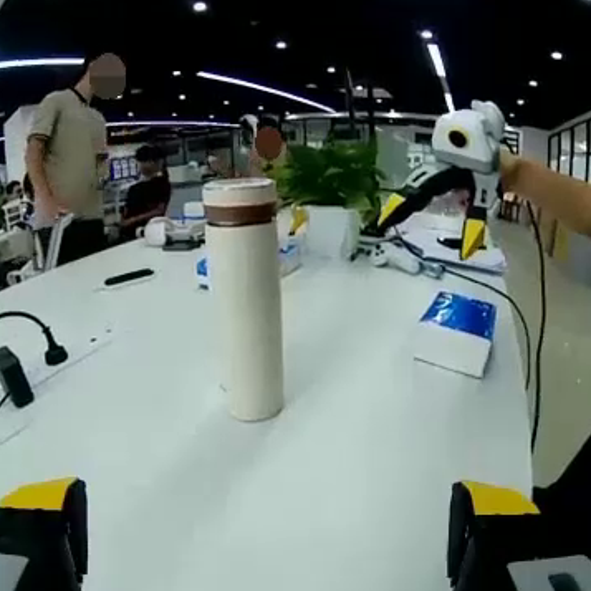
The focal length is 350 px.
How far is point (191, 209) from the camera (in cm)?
117.1
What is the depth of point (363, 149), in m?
0.74
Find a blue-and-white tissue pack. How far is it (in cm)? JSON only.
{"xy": [457, 325], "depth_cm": 40.0}
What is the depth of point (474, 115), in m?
0.30
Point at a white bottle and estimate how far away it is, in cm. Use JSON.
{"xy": [240, 206], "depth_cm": 25.0}
